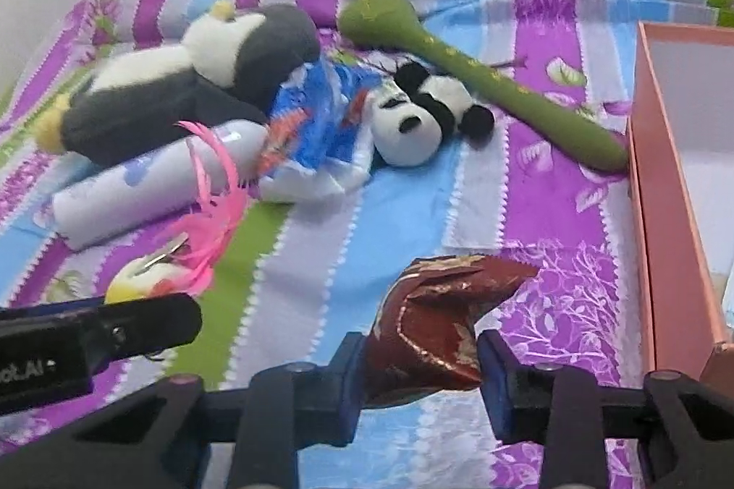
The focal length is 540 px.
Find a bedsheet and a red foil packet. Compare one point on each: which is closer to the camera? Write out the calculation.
Bedsheet: at (302, 275), depth ≈ 37.5 cm
Red foil packet: at (419, 344), depth ≈ 13.7 cm
Comparison: 13.7 < 37.5
Closer to the camera: red foil packet
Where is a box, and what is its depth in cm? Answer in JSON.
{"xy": [725, 119], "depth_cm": 40.4}
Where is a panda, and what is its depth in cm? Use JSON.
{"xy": [415, 109], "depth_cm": 43.2}
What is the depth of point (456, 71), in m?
0.551
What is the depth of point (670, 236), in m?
0.247
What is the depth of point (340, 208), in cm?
43.3
